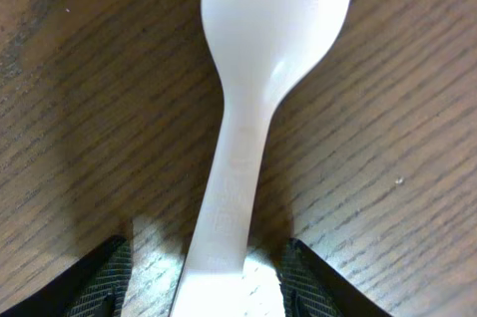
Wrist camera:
Lining the jaws up with the white plastic utensil requires a translation of 1.6 centimetres to the right and 6.9 centimetres up.
The axial distance from the jaws to the white plastic utensil is 0.9 centimetres.
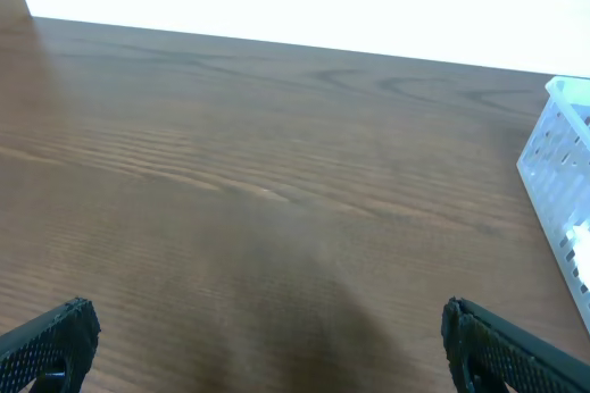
The axial distance from the jaws to the container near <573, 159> is 18.9 centimetres.
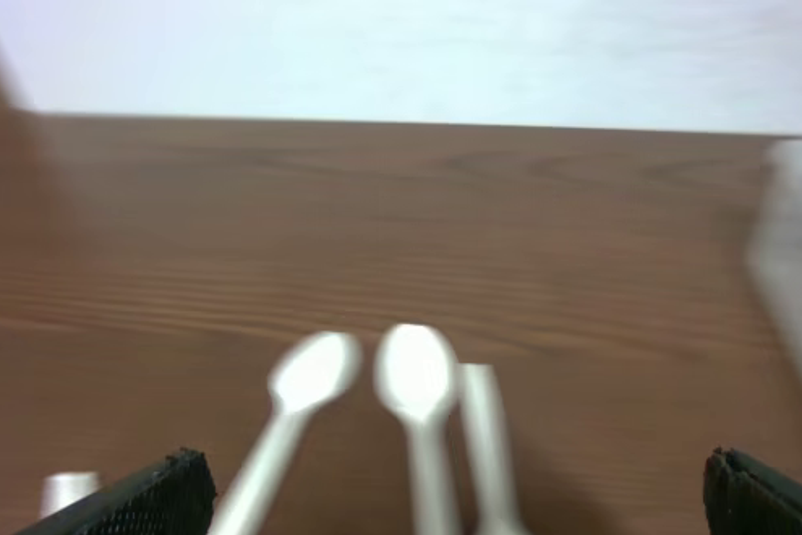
The axial distance from the jaws to the white handle near <242, 513> is 10.4 centimetres.
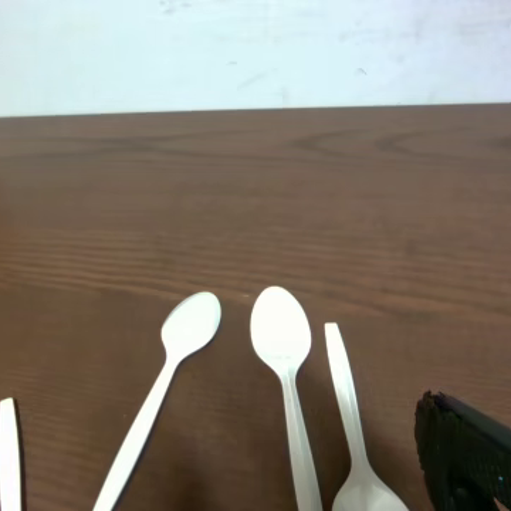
The axial distance from the jaws to the white handle near <136, 439> is 11.7 centimetres.
